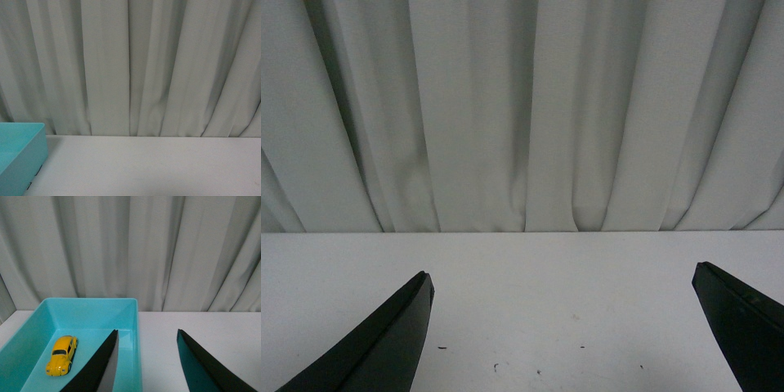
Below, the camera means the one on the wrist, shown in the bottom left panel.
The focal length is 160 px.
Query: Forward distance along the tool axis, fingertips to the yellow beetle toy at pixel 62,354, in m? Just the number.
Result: 0.163
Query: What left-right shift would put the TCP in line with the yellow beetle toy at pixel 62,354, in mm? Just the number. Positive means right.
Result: -156
